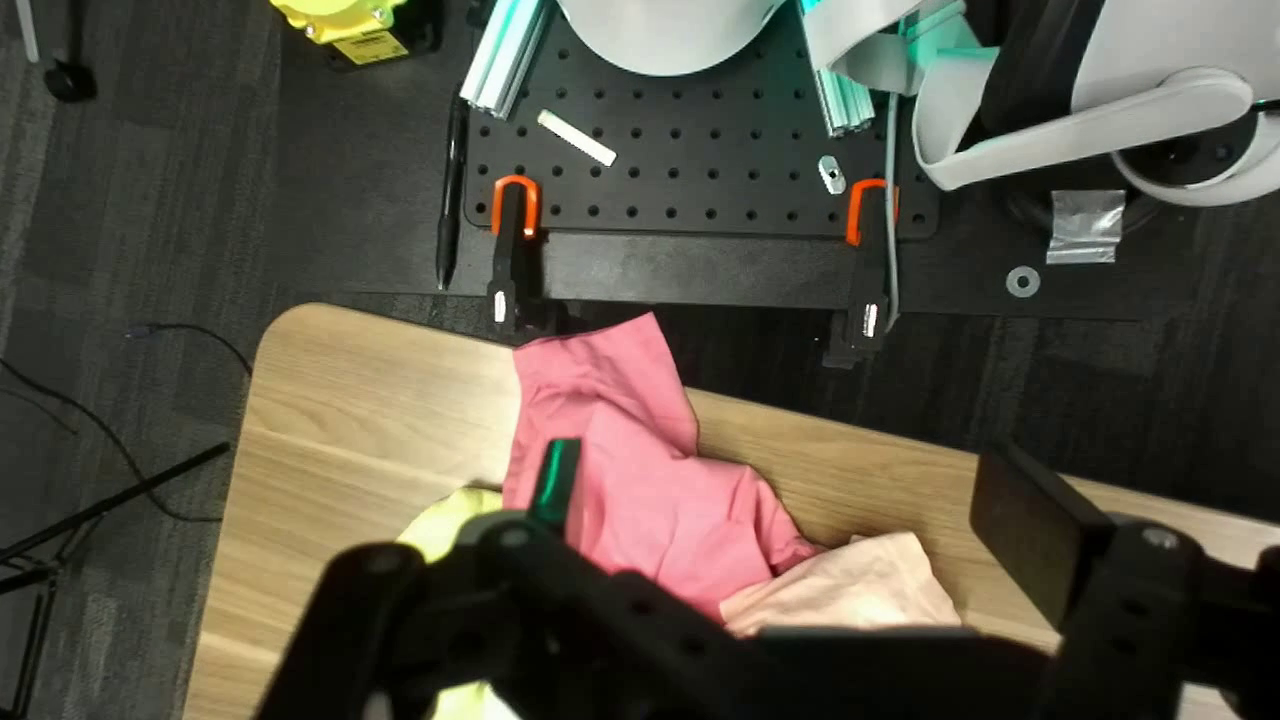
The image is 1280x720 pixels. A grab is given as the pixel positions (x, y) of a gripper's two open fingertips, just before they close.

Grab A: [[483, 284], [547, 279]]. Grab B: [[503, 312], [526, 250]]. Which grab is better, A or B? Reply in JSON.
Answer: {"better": "A", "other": "too_narrow"}

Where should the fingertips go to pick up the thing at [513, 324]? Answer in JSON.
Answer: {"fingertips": [[472, 250], [564, 302]]}

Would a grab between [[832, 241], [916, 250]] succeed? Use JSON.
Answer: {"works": true}

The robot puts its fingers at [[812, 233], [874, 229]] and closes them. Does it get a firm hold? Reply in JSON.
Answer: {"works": false, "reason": "finger_hits_object"}

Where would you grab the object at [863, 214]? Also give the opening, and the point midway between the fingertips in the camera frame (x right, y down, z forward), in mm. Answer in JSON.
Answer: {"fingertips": [[836, 227], [912, 228]], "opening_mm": 45, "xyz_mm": [143, -84, 452]}

